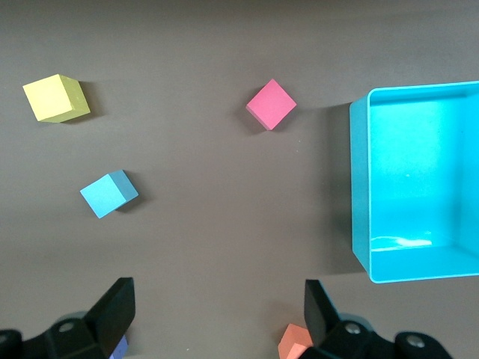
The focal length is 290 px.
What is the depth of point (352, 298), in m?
0.60
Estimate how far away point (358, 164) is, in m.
0.51
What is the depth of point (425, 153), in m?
0.55
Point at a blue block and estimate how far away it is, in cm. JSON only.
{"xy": [114, 190], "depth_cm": 49.1}
